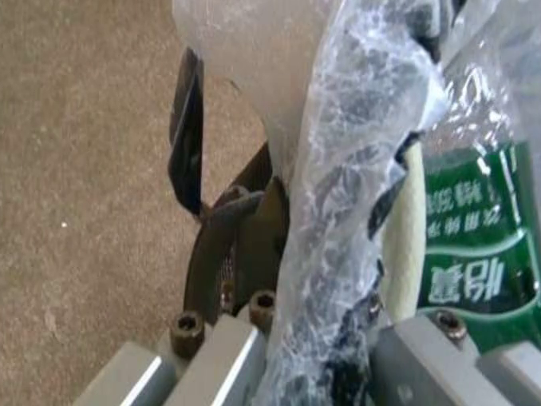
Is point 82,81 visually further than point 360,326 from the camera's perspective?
Yes

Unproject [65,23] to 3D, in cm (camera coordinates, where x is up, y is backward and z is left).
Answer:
(17.4, -49.2, 26.5)

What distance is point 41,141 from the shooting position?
1.399 ft

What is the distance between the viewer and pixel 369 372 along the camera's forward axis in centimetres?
9.6

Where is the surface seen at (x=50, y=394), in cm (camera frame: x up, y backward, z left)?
(-13.2, -34.3, 20.2)

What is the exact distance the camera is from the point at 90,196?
0.421 metres

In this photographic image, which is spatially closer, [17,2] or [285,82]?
[285,82]

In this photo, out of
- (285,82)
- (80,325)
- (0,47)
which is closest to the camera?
(285,82)

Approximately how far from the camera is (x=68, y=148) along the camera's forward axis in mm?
433

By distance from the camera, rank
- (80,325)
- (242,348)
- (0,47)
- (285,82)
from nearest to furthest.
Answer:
(242,348) < (285,82) < (80,325) < (0,47)

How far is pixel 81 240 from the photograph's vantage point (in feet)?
1.316

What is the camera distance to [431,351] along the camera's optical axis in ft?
0.279

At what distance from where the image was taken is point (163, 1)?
1.817 ft

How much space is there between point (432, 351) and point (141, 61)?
497 millimetres

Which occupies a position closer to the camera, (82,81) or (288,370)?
(288,370)

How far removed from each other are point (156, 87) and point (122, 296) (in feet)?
0.694

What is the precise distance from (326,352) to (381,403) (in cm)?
1.7

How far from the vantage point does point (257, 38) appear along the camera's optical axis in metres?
0.120

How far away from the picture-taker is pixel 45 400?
341mm

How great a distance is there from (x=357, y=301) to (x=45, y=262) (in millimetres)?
383

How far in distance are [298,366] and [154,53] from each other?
0.490 m

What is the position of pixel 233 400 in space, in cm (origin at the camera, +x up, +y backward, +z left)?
(-3.1, -7.9, 0.8)

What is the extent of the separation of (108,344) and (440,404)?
1.184ft
